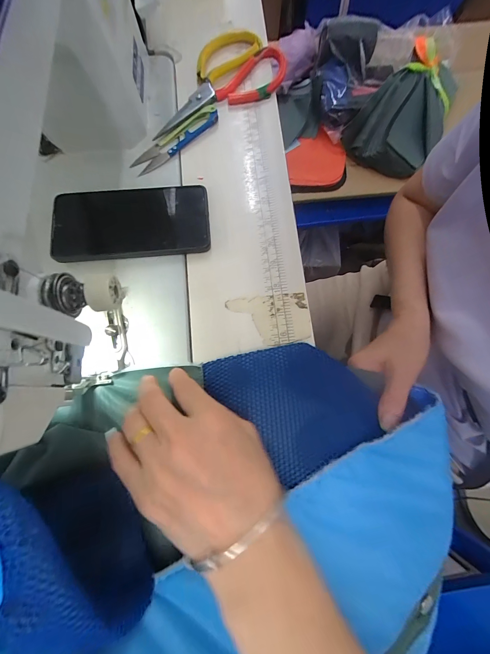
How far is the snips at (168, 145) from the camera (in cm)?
31.1
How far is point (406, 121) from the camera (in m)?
0.534
